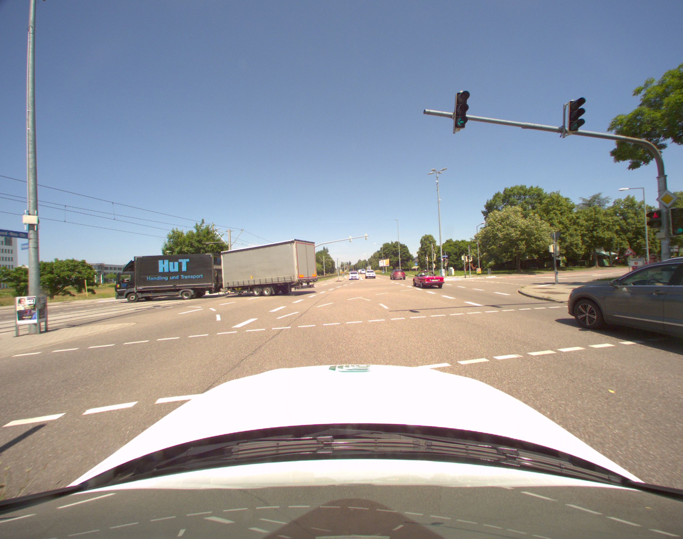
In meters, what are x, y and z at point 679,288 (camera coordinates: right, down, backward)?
(5.66, 0.35, -4.34)

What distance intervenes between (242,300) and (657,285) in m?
17.4

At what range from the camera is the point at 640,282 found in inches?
200

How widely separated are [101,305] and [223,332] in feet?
68.6

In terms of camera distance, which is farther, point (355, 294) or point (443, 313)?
point (355, 294)

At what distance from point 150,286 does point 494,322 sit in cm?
2416

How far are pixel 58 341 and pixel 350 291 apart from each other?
15070 mm

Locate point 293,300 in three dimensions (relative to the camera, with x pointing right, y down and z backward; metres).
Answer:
(-2.97, 1.82, -14.39)

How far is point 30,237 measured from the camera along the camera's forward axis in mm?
8405

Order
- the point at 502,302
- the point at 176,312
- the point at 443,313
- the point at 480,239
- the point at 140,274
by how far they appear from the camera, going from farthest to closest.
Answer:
the point at 480,239 > the point at 140,274 > the point at 176,312 > the point at 502,302 > the point at 443,313

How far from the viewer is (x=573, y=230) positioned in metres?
46.1

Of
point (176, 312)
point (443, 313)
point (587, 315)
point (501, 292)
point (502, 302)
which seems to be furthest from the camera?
point (501, 292)

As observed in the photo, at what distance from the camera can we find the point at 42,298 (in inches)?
336

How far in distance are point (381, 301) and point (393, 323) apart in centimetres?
532

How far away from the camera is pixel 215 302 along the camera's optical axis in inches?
675

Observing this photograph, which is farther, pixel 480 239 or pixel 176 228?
pixel 480 239

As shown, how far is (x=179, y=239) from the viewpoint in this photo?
36.2m

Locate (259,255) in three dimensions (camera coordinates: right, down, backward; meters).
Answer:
(-6.37, -0.89, -18.87)

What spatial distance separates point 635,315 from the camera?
5.03m

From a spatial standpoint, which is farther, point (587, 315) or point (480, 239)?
point (480, 239)

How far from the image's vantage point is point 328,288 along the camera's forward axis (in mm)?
23828

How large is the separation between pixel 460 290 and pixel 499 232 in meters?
31.1

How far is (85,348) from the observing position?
606 cm
